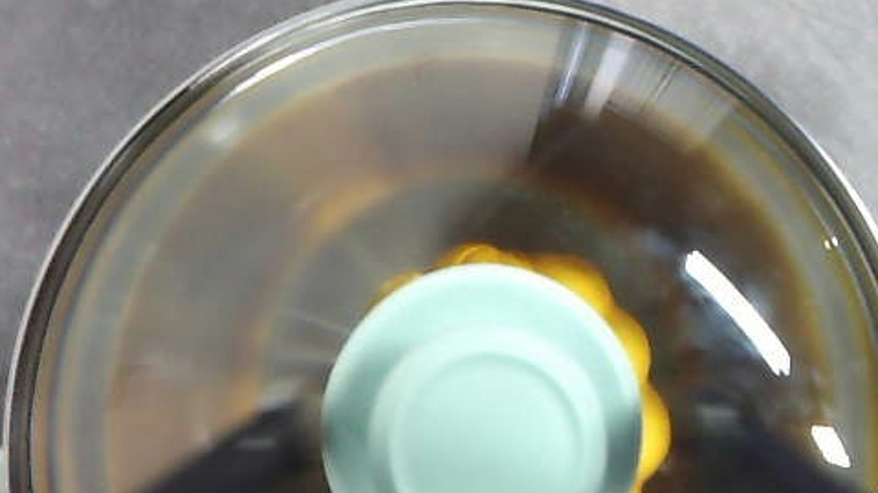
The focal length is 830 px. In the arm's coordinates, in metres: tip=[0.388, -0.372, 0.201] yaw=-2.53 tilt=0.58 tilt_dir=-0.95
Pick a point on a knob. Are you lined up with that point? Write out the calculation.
Knob: pixel (482, 427)
Where the gripper would land: (502, 418)
Offset right in the picture ≈ -0.002 m
Offset up in the picture ≈ -0.001 m
Picture right, in the arm's axes = (cos(yaw), sin(yaw)) = (cos(-2.53), sin(-2.53)) = (-0.819, -0.574)
Picture up, in the arm's axes = (-sin(yaw), cos(yaw)) = (0.574, -0.819)
Move = offset right × picture right + offset up × picture up = -0.002 × (-0.819, -0.574) + (-0.001) × (0.574, -0.819) = (0.001, 0.002) m
New position = tip + move = (0.388, -0.372) + (0.001, 0.002) = (0.389, -0.370) m
Length of the move = √(0.001² + 0.002²) = 0.002 m
Lined up (within 0.02 m)? 0.002 < 0.02, so yes
